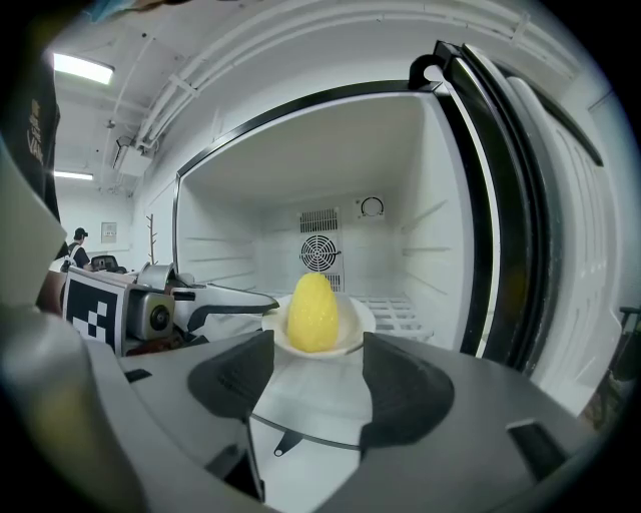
[request] Point (386, 194) closer than point (272, 268)? Answer yes or no.
[reply] Yes
[request] Estimate, in the real 3D scene, the distance from point (331, 275) to point (313, 239).
[reply] 3.6 in
[request] Which has the larger depth value, point (438, 249) or point (281, 244)?
[reply] Point (281, 244)
[request] Give the depth of point (313, 239) relative to the camera.
[reply] 14.0 in
